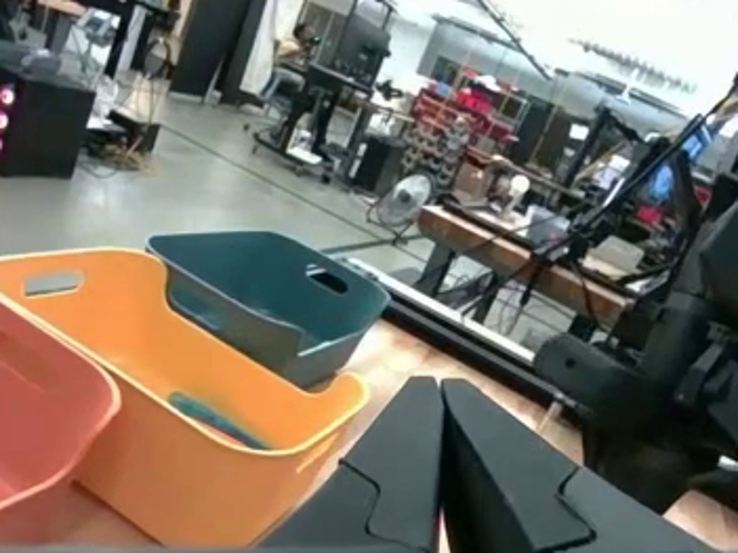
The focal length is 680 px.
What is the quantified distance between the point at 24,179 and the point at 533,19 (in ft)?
11.577

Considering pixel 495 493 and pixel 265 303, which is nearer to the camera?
pixel 495 493

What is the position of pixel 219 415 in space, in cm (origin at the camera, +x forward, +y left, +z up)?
(45.3, 9.9, -9.2)

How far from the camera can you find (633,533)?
60mm

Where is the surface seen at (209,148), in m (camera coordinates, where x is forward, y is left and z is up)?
(5.237, 1.210, 0.970)

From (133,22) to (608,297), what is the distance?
11.206 feet

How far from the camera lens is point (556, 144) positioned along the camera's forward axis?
4.638 metres

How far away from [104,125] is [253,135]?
176.9 centimetres

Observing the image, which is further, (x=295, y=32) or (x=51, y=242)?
(x=295, y=32)

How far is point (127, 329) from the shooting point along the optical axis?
471mm

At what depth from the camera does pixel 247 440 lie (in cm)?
43.7

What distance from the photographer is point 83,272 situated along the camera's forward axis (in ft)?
1.433

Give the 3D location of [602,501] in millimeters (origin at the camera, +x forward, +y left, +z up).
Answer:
(66, -23, -22)

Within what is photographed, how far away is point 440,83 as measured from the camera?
16.226 feet

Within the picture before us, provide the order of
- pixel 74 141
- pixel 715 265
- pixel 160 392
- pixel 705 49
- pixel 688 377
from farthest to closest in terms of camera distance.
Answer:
pixel 705 49, pixel 74 141, pixel 160 392, pixel 688 377, pixel 715 265

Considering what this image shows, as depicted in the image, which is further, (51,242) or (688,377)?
(51,242)

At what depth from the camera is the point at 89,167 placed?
3922mm

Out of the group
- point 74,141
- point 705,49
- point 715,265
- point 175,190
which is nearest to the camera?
point 715,265

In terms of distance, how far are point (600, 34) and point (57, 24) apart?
3476mm

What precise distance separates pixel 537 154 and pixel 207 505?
4.623 m

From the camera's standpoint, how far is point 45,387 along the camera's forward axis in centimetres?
32.0

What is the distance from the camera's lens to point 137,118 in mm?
4114

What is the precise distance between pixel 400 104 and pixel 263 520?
15.511ft
